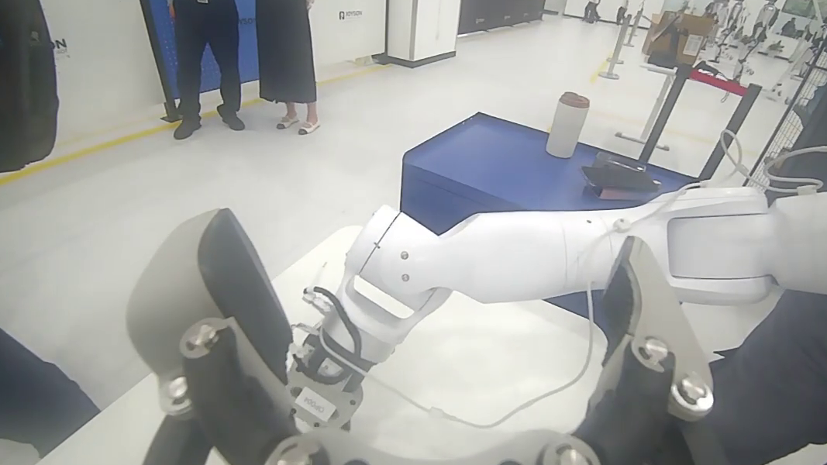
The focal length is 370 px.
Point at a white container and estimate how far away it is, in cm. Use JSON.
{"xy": [571, 110], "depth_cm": 89.0}
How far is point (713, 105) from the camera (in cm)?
429.9
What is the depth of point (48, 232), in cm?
169.2
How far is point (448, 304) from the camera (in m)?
0.699
